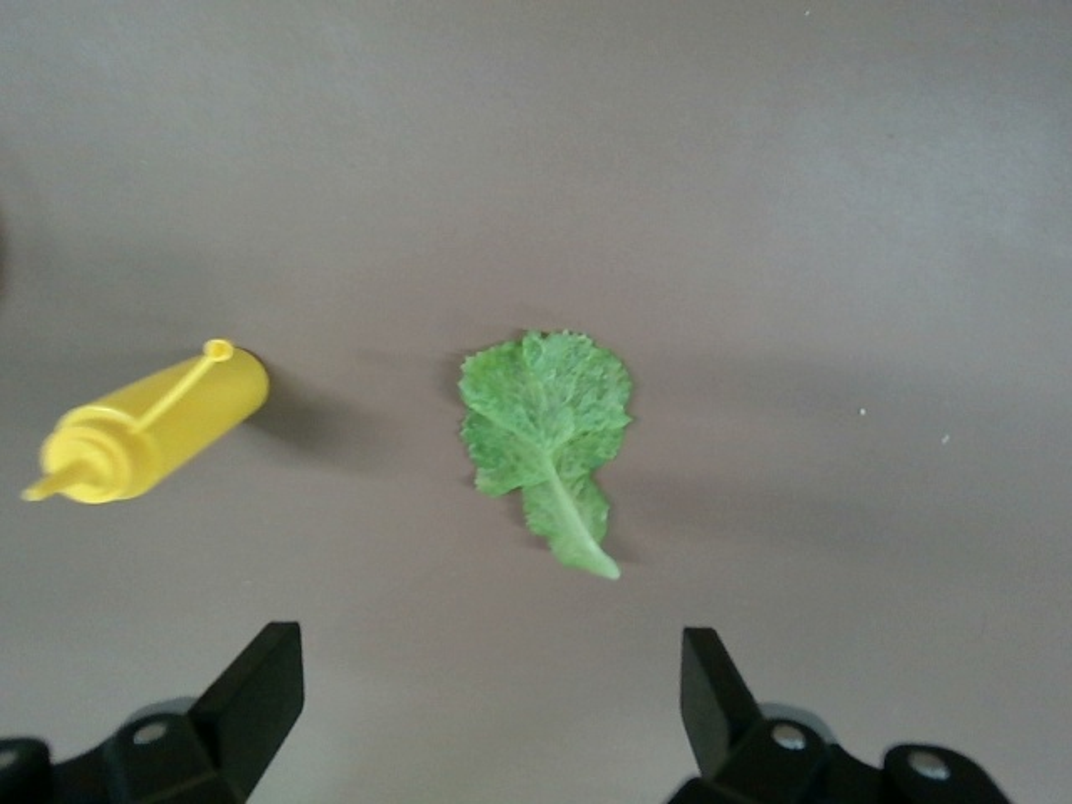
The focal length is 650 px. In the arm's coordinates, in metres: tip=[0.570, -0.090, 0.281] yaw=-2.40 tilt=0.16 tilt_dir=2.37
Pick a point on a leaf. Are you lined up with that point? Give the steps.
Leaf: at (545, 397)
Where the gripper would land: (515, 385)
Error right in the image ≈ 0.019 m
Error up in the image ≈ -0.009 m
Image right, in the arm's axes = (cos(yaw), sin(yaw)) = (cos(-2.40), sin(-2.40)) = (-0.737, -0.675)
Image up, in the arm's axes = (-sin(yaw), cos(yaw)) = (0.675, -0.737)
Move = error right × image right + error up × image up = 0.019 × (-0.737, -0.675) + (-0.009) × (0.675, -0.737) = (-0.020, -0.006) m
New position = tip + move = (0.570, -0.090) + (-0.020, -0.006) = (0.550, -0.096) m
Length of the move = √((-0.020)² + (-0.006)²) = 0.021 m
Lined up (within 0.02 m)? 0.021 ≥ 0.02, so no
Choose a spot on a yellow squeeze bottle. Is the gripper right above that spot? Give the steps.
Yellow squeeze bottle: at (118, 444)
Where the gripper would land: (515, 385)
Error right in the image ≈ -0.174 m
Error up in the image ≈ 0.008 m (measured parallel to the ground, though from here the point appears below the landing spot)
Image right, in the arm's axes = (cos(yaw), sin(yaw)) = (cos(-2.40), sin(-2.40)) = (-0.737, -0.675)
Image up, in the arm's axes = (-sin(yaw), cos(yaw)) = (0.675, -0.737)
Move = error right × image right + error up × image up = -0.174 × (-0.737, -0.675) + 0.008 × (0.675, -0.737) = (0.134, 0.112) m
New position = tip + move = (0.570, -0.090) + (0.134, 0.112) = (0.704, 0.022) m
Length of the move = √(0.134² + 0.112²) = 0.175 m
Lined up (within 0.02 m)? 0.175 ≥ 0.02, so no
